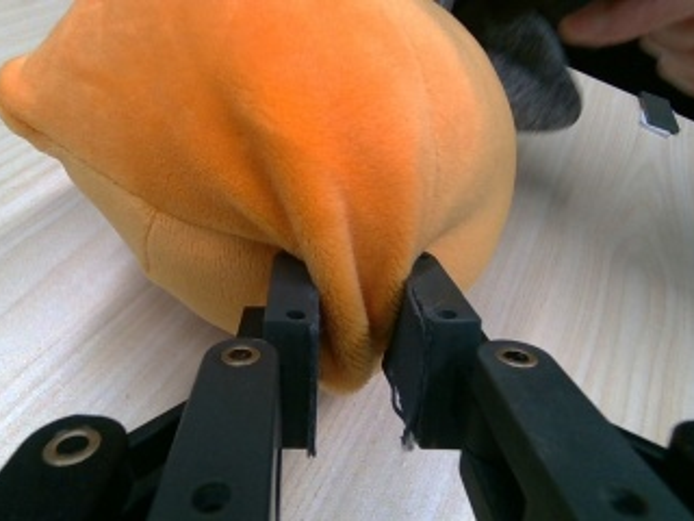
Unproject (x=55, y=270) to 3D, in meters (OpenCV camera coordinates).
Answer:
(-0.101, 0.003, 0.156)

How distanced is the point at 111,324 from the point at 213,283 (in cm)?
7.3

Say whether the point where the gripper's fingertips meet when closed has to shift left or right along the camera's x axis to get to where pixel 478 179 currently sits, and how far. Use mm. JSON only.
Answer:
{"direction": "right", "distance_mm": 25}

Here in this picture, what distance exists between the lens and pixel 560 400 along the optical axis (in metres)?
0.063

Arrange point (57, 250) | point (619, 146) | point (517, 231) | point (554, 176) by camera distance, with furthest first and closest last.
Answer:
1. point (619, 146)
2. point (554, 176)
3. point (517, 231)
4. point (57, 250)

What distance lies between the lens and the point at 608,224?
25.1 centimetres

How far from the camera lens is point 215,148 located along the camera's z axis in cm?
8.1

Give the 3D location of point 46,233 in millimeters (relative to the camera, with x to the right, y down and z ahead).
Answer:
(-110, -10, 164)

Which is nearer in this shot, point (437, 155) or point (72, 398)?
point (437, 155)

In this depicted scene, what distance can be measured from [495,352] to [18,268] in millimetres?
157

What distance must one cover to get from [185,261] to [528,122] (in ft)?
0.532

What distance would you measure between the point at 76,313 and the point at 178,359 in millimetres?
37

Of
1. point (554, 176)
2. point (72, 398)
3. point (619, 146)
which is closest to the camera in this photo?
point (72, 398)

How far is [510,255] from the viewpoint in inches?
8.60

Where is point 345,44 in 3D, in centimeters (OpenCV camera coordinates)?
(0.0, -3.6, 7.8)

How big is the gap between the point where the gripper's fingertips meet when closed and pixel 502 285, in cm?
11.1

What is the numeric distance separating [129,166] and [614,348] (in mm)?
193

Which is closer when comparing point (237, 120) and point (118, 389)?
point (237, 120)

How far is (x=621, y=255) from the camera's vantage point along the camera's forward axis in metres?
0.238

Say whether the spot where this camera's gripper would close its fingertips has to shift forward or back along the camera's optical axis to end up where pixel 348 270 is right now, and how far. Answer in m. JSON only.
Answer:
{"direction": "back", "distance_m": 0.029}

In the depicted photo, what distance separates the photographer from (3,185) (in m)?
0.172

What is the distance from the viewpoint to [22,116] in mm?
96

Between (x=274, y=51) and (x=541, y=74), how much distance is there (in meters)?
0.151

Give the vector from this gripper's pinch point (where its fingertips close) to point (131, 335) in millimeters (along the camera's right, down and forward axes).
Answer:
(-71, 17, 34)

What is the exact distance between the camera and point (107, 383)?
0.137 metres

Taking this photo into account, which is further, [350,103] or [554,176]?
[554,176]

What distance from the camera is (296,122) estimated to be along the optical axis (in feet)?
0.253
